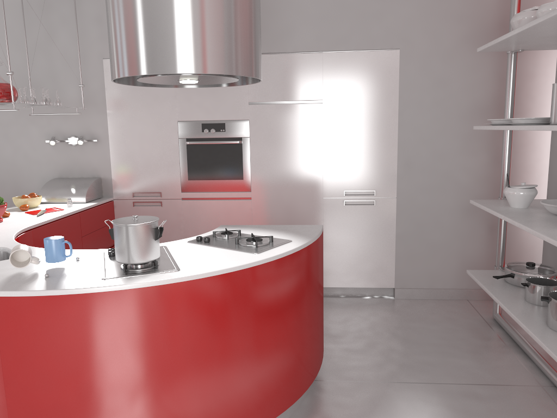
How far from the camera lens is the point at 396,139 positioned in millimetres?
3874

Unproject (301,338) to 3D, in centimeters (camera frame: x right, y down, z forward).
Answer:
(11, 64, 241)

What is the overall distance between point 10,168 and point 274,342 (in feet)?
10.5

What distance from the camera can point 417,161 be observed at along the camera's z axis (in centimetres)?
389

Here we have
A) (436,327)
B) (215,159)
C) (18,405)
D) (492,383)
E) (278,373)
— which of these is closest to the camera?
(18,405)

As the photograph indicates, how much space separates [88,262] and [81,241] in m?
1.62

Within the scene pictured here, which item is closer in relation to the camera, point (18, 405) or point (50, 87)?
point (18, 405)

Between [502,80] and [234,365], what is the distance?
10.00 ft

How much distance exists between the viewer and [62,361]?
5.88ft

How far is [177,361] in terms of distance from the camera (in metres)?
1.92

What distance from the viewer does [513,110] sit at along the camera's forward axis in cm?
333

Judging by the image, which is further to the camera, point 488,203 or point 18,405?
point 488,203

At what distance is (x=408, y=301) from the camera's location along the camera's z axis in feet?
13.2

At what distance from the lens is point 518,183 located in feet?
12.6

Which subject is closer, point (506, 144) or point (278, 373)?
point (278, 373)

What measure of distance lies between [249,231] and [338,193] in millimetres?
1487

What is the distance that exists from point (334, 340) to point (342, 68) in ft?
6.83

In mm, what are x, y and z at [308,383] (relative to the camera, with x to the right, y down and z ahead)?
(155, 911, 2522)

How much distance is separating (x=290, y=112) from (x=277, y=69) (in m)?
0.36

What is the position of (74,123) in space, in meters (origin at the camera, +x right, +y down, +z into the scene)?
(-1.72, -0.72, 4.07)

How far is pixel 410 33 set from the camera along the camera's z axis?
3734 mm

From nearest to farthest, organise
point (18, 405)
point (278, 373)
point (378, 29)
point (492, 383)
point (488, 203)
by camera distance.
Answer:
point (18, 405) < point (278, 373) < point (492, 383) < point (488, 203) < point (378, 29)

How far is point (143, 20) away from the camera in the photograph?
1790mm
